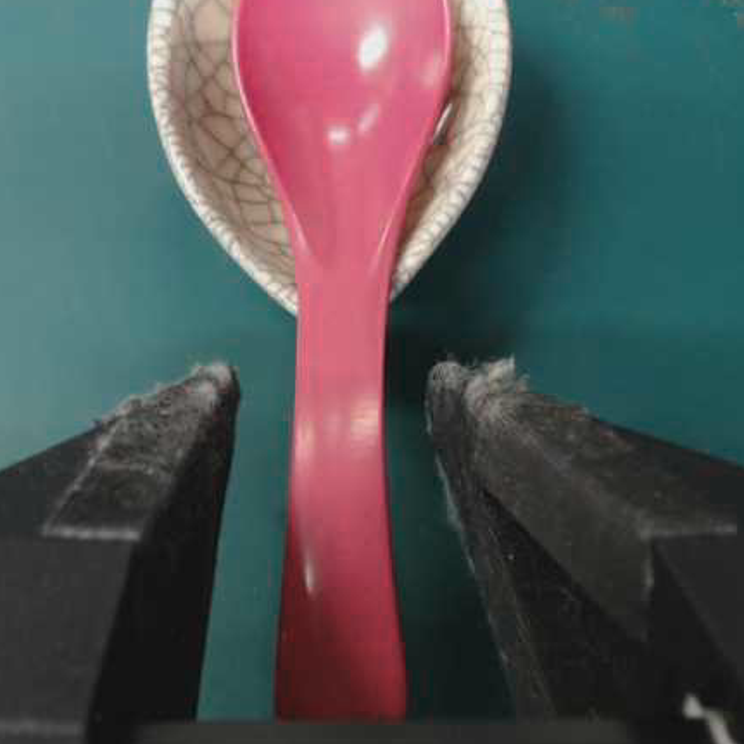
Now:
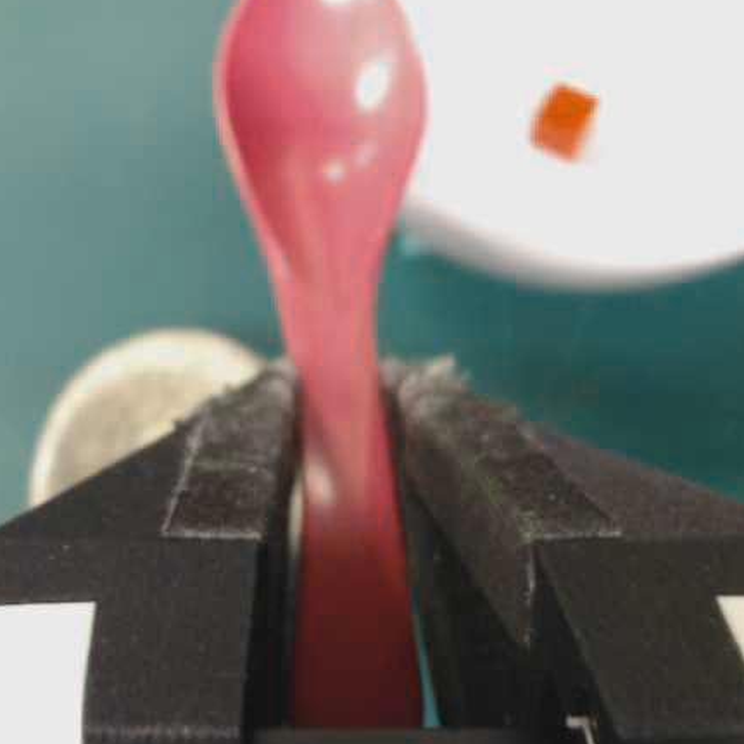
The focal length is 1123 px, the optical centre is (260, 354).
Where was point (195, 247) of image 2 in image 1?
out of view
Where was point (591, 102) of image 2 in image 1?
out of view
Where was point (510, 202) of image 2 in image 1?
out of view
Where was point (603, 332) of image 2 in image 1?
out of view
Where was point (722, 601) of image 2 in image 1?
out of view
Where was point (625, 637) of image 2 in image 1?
on the gripper
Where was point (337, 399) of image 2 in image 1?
moved
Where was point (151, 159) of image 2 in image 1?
out of view
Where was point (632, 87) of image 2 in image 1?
out of view
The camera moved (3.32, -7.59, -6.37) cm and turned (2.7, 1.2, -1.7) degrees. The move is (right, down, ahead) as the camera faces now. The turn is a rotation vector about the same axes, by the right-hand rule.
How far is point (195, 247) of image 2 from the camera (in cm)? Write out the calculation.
Same point in image 1: out of view, so can't triangulate
Estimated depth ≈ 33.2 cm
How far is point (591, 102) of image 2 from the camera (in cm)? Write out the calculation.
Same point in image 1: out of view, so can't triangulate
Estimated depth ≈ 31.7 cm
